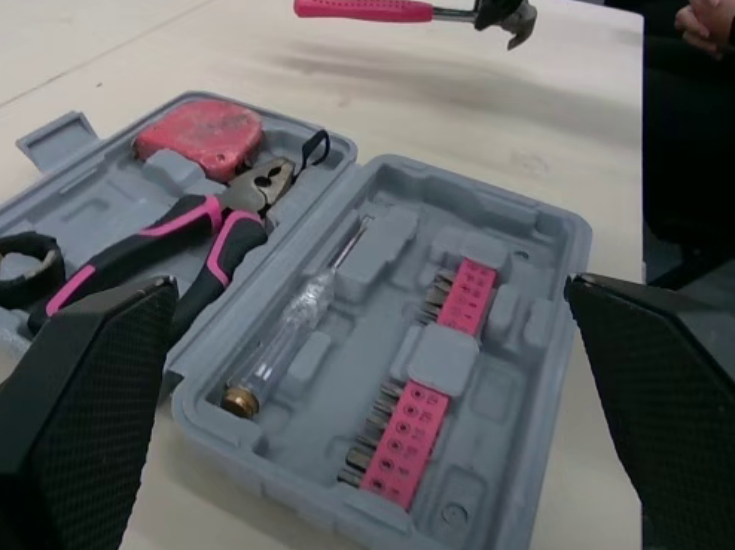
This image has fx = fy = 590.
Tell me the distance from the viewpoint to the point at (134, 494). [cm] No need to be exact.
Approximately 8 cm.
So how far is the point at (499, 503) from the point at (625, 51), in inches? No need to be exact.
Best guess: 20 in.
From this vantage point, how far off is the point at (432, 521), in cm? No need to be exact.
It's about 19 cm away.
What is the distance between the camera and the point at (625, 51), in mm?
Close to 567 mm.
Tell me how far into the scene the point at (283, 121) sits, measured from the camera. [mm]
Looks like 336 mm.
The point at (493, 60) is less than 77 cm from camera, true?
yes
